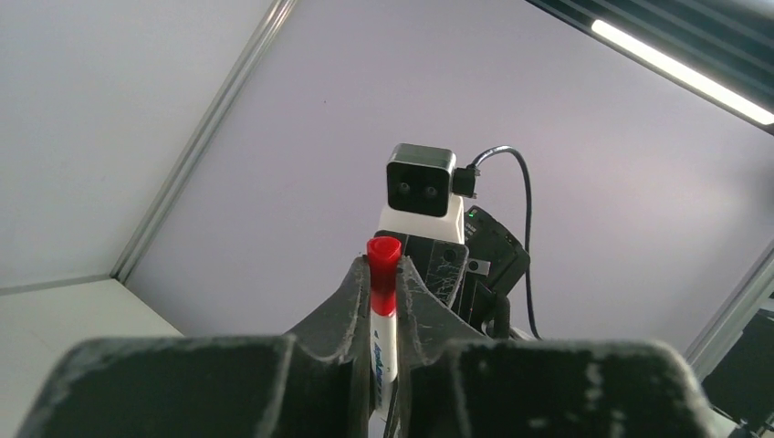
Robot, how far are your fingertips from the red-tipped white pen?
1.5 cm from the fingertips.
